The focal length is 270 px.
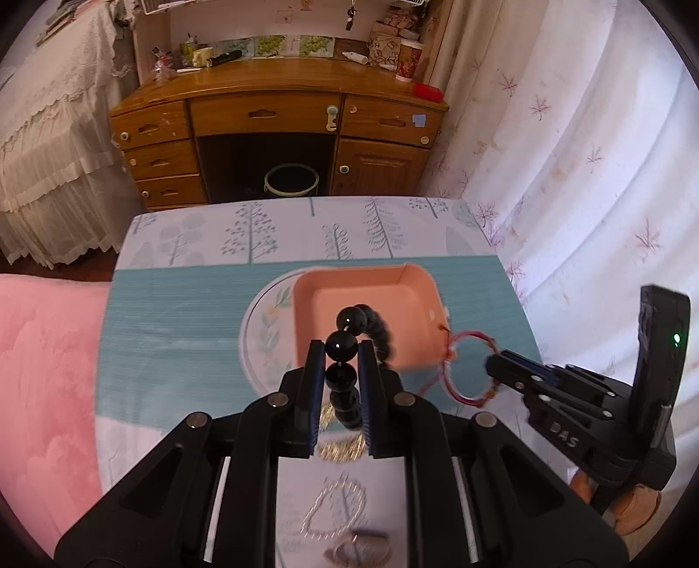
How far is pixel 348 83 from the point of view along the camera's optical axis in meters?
0.702

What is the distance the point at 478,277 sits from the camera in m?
0.414

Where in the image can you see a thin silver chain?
(337, 511)

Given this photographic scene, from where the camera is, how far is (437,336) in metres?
0.320

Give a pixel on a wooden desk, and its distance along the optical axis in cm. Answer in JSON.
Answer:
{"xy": [280, 131], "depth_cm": 78.1}

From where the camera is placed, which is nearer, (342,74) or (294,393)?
(294,393)

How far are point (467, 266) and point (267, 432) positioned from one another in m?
0.432

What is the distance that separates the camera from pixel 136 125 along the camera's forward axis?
2.025 feet

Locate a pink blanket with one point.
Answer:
(44, 372)

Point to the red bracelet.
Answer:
(470,367)

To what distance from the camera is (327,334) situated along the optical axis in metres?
0.328

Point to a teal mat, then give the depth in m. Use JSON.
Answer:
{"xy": [175, 323], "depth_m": 0.304}

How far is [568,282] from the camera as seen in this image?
0.367 metres

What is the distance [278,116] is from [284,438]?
0.881 m

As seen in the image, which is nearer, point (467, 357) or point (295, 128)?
point (467, 357)

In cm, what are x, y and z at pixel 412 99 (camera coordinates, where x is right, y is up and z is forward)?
(22.2, 55.7, 70.4)

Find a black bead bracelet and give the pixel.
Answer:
[350, 376]

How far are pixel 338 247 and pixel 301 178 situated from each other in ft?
2.851

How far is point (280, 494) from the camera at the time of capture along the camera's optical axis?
8.47 inches

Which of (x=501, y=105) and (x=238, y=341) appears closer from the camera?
(x=238, y=341)

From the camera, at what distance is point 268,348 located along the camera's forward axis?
0.310 meters

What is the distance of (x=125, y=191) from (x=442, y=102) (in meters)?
1.283

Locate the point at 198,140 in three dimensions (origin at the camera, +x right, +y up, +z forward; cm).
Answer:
(-50.3, 47.1, 75.9)
